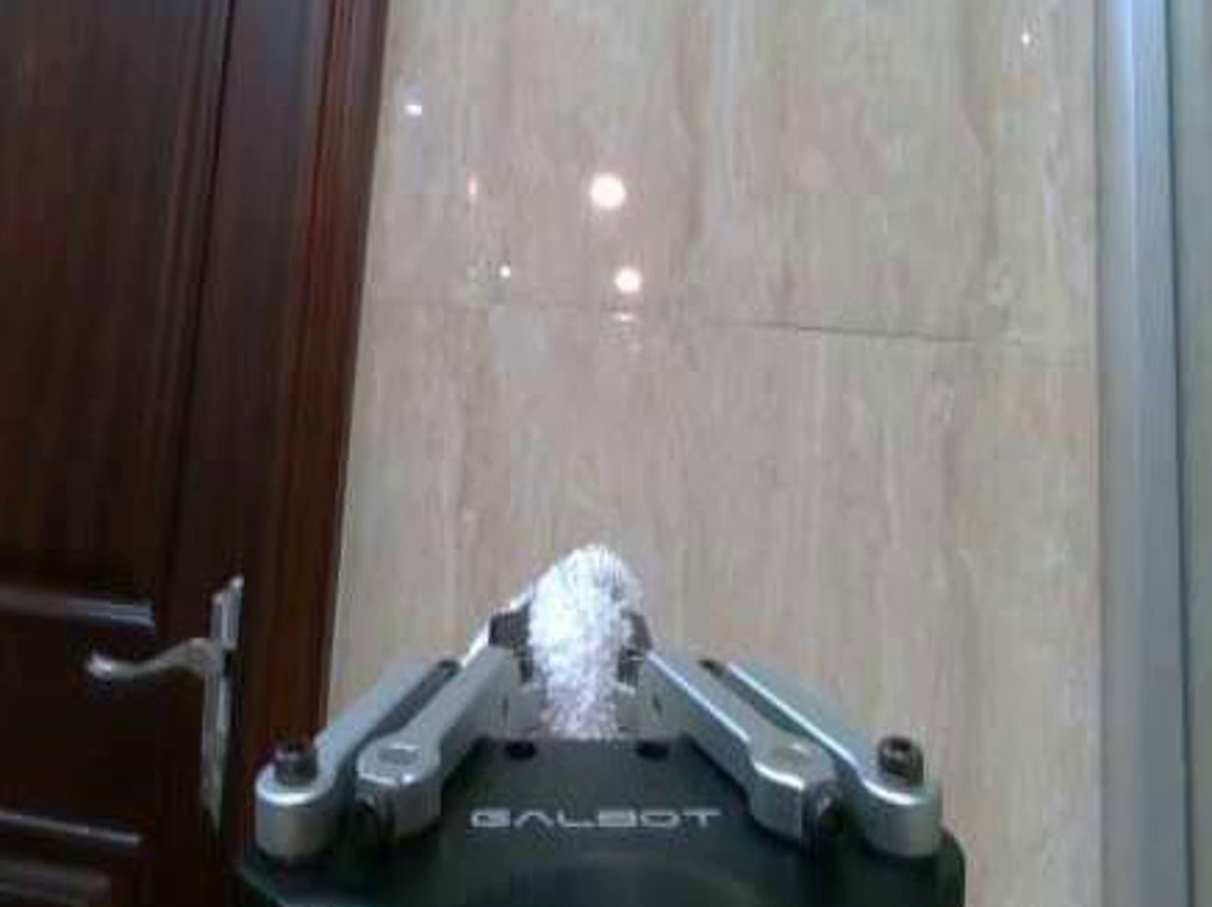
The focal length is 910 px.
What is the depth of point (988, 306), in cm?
61.5
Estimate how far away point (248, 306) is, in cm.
78.9
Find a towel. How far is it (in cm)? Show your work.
Pixel: (583, 639)
Endpoints: (528, 640), (633, 640)
Size in pixels = 633 - 528 = 105 px
Actual size ~ 2.3 cm
Depth = focal length * actual size / size in pixels = 910 * 2.3 / 105 = 19.9 cm
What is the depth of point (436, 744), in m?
0.143
